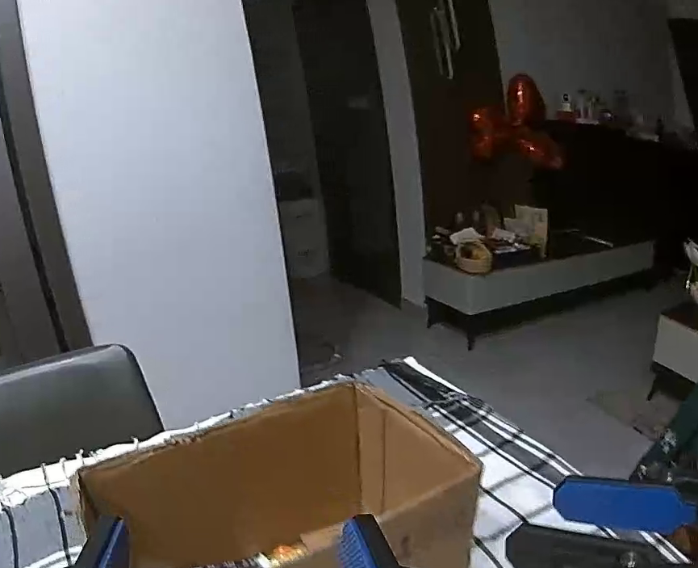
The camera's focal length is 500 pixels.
Prompt: From where this photo was taken, how far away is the black-and-white checked cloth @ (507, 496)?
Response: 0.44 metres

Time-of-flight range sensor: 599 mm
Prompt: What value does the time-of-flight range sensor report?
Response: The time-of-flight range sensor reports 599 mm.

Prompt: What distance is the point at (293, 223) from the camera at?
Response: 3.43 metres

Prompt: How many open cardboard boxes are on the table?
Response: There is one open cardboard box on the table.

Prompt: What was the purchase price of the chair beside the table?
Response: The price of the chair cannot be determined from the photo.

Prompt: Which has more distance from the camera: the point at (94, 285) or the point at (641, 271)?
Response: The point at (641, 271)

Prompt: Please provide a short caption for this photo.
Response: An open cardboard box rests on a cloth-covered table in a dimly lit room.

Prompt: Say whether the open brown cardboard box @ (282, 536) is located less than 0.2 metres from the camera that shot this. Write 1 for yes and 0 for no.
Response: 0

